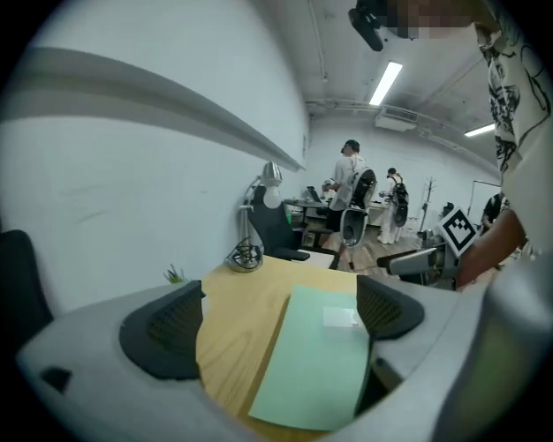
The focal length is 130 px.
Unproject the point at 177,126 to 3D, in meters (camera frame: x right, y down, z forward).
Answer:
(-0.508, -0.476, 0.496)

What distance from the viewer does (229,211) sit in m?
1.056

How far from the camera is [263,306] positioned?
1.121 ft

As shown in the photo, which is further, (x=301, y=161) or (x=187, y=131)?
(x=301, y=161)

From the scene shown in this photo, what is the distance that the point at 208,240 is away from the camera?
34.61 inches

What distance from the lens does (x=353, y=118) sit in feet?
9.201

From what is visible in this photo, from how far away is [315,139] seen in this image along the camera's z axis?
132.18 inches

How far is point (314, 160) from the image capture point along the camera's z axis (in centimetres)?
354.2

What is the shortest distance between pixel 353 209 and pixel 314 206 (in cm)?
80.0

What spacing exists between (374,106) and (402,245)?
3230 millimetres

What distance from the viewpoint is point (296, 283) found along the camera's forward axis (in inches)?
17.24

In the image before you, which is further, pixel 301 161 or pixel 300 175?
pixel 300 175

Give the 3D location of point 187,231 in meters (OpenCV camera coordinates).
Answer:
(-0.523, 0.066, 0.706)

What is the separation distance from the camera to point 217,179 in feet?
2.855

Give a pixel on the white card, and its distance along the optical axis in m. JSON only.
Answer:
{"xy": [342, 318], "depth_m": 0.252}

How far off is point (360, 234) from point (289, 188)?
1.615 meters

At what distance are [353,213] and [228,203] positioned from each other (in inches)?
50.36
